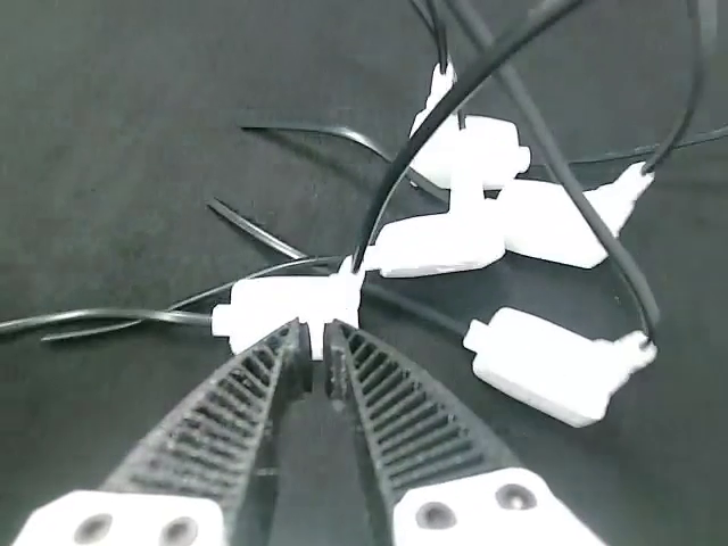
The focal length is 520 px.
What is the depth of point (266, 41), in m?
0.273
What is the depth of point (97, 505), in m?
0.073
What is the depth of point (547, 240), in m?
0.223
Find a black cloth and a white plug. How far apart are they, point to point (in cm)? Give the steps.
Black cloth: at (125, 96), depth ≈ 25.4 cm
White plug: at (560, 372), depth ≈ 19.1 cm
Gap in the image plane ≈ 22.4 cm
Depth gap = 25.4 - 19.1 = 6.3 cm
Straight-line distance = √(gap in the image plane² + depth gap²) = √(22.4² + 6.3²) = 23.3 cm
